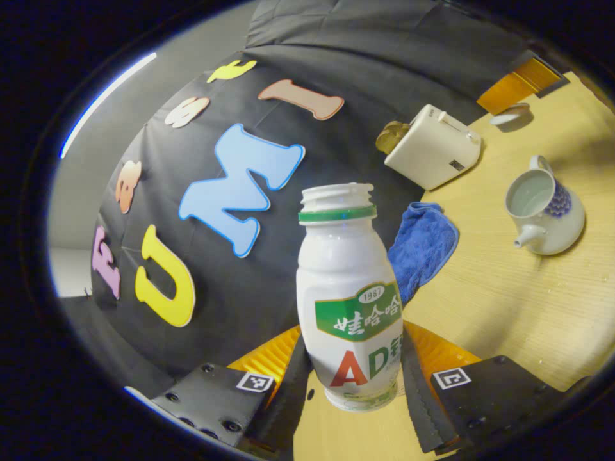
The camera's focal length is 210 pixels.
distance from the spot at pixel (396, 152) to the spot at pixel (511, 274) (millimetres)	410
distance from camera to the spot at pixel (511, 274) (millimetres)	136
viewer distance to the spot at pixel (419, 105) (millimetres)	553
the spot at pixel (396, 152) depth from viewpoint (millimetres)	437
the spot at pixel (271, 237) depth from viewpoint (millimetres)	573
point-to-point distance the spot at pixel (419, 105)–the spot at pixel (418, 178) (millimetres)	400
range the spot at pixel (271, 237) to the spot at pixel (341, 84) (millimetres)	674
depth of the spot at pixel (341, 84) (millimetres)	575
